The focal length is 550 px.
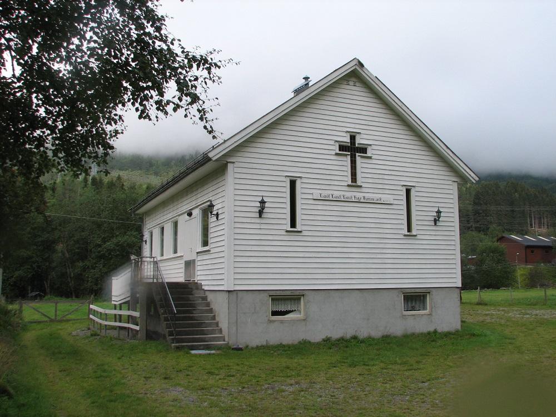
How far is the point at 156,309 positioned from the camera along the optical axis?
17969 millimetres

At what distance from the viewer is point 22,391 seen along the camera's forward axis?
9.02 metres

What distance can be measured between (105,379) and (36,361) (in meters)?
3.68

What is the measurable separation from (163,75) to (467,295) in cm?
3992

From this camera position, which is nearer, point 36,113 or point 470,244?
point 36,113

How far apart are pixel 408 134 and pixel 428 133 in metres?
0.63

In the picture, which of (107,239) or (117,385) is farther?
(107,239)

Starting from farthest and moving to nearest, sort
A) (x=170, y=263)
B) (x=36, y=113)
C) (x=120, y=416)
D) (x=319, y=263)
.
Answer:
(x=170, y=263) > (x=319, y=263) > (x=36, y=113) > (x=120, y=416)

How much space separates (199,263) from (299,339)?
4.09 meters

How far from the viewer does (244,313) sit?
14.7 m

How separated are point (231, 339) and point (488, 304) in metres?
22.2

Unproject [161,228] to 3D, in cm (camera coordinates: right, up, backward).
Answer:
(-500, -87, -2338)

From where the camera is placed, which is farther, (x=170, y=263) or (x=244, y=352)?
(x=170, y=263)

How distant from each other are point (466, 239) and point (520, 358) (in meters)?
66.5

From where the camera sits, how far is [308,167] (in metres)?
16.2

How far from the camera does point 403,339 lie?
15.9 m

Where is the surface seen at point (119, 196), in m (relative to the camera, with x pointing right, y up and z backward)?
(-15.96, 1.20, -54.81)

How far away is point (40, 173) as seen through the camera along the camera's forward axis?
37.3 feet

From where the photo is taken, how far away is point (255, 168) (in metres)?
15.4

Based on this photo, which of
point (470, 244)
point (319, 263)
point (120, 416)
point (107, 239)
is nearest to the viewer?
point (120, 416)

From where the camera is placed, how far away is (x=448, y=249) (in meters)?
17.9

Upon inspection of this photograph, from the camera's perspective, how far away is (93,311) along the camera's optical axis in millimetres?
23578

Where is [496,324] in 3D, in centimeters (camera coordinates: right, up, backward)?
(795, -421, -1981)
